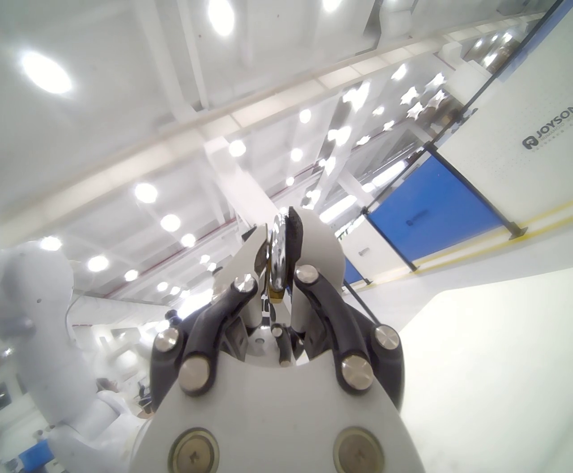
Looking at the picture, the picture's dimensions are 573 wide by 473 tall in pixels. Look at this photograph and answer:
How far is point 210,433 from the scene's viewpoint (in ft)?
0.153

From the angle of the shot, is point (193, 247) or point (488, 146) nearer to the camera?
point (488, 146)

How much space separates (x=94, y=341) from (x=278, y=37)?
5756 mm

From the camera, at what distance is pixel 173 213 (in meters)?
3.417

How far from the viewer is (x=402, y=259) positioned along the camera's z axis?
10.201 feet

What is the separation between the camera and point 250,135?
9.595 feet

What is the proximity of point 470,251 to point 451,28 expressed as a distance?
4.222 m

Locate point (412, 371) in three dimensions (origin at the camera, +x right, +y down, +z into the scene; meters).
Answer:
(0.263, 0.283, 0.412)

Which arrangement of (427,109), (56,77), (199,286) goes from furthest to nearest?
(199,286) > (427,109) > (56,77)

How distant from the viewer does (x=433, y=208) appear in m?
2.391

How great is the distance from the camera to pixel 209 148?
7.260ft

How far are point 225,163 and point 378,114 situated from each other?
3.340m

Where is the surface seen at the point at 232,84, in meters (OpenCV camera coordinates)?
(-0.567, -1.687, 2.453)

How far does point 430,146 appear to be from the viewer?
6.751 ft

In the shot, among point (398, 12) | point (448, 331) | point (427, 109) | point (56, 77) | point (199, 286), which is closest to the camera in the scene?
point (448, 331)

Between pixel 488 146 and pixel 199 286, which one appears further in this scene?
pixel 199 286

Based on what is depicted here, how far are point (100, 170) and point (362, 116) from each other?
3819 mm

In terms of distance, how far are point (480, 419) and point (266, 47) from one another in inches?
122.01

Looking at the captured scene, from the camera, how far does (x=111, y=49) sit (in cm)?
162.3

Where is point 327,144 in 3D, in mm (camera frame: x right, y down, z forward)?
(924, -1710, 4270)

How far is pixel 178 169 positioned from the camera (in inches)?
109.02

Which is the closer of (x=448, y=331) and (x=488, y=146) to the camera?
(x=448, y=331)

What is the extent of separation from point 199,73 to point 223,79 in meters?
0.336
